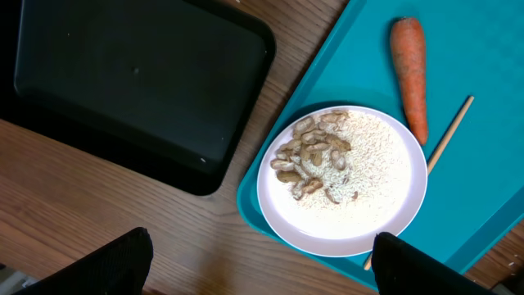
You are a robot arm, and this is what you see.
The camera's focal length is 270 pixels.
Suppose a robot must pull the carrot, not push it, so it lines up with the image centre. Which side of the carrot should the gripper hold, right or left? left
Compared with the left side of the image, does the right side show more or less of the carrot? more
